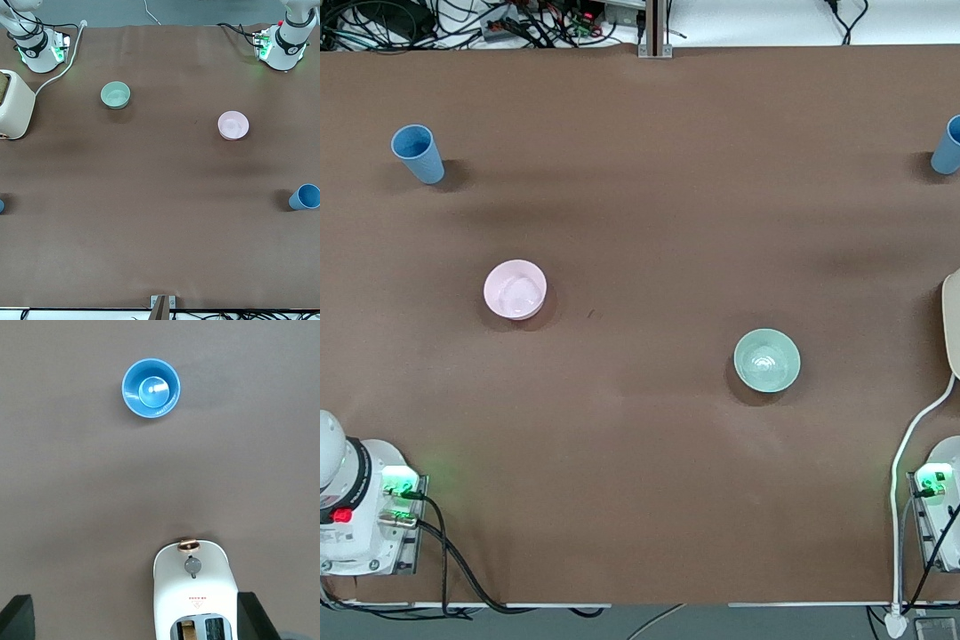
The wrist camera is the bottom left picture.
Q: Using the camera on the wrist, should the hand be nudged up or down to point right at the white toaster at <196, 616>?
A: down
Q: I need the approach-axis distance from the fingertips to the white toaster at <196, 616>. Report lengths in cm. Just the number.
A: 31.1
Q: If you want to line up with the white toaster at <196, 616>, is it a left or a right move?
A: right
